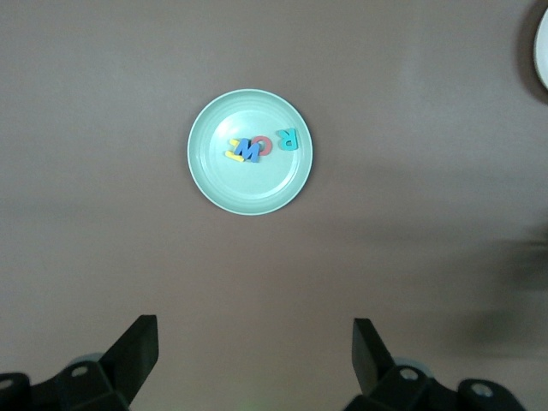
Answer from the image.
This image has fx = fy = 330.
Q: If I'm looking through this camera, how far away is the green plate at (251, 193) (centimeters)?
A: The range from the camera to the green plate at (251, 193) is 56.1 centimeters.
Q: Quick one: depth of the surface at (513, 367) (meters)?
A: The camera is separated from the surface at (513, 367) by 0.657 meters.
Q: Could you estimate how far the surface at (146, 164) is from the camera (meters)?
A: From the lens, the surface at (146, 164) is about 0.555 meters away.
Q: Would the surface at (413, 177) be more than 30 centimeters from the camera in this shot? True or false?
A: true
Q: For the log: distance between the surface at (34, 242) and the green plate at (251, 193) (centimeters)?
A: The distance separating the surface at (34, 242) and the green plate at (251, 193) is roughly 39.5 centimeters.
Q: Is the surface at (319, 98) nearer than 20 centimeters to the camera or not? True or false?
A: false
